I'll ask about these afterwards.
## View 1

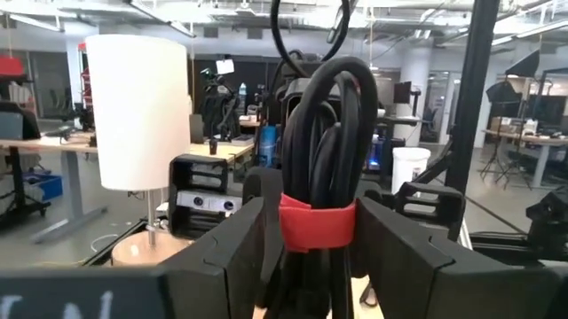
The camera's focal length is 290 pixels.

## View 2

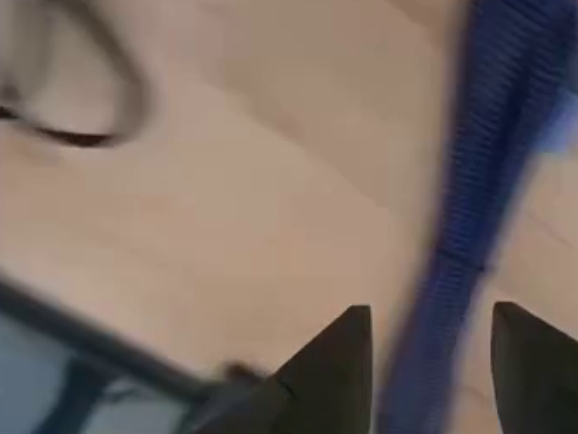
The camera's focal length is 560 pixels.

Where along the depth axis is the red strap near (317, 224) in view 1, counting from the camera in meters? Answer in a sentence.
The depth of the red strap near (317, 224) in view 1 is 0.10 metres.
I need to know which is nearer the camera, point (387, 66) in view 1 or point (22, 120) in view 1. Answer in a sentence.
The nearer to the camera, of point (387, 66) in view 1 and point (22, 120) in view 1, is point (22, 120) in view 1.
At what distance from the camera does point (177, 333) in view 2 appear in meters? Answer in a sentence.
The distance from the camera to point (177, 333) in view 2 is 0.21 metres.
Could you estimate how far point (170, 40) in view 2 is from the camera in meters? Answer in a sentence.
Point (170, 40) in view 2 appears at a camera distance of 0.15 metres.
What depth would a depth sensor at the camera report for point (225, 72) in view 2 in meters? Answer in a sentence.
The camera is separated from point (225, 72) in view 2 by 0.15 metres.
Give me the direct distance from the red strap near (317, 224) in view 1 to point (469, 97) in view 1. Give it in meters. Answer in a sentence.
The Euclidean distance from the red strap near (317, 224) in view 1 to point (469, 97) in view 1 measures 0.65 metres.
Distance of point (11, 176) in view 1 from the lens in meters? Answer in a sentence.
The distance from the camera to point (11, 176) in view 1 is 2.34 metres.
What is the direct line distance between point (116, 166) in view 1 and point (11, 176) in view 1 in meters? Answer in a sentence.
Measured in 3D, the distance from point (116, 166) in view 1 to point (11, 176) in view 1 is 2.72 metres.
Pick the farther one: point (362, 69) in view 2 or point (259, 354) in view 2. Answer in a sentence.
Looking at point (362, 69) in view 2 and point (259, 354) in view 2, the one further back is point (259, 354) in view 2.
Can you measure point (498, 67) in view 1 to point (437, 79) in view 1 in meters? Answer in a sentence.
Taking depth into account, point (498, 67) in view 1 and point (437, 79) in view 1 are 0.86 metres apart.
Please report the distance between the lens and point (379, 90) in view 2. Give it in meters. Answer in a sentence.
The distance from the camera to point (379, 90) in view 2 is 0.15 metres.
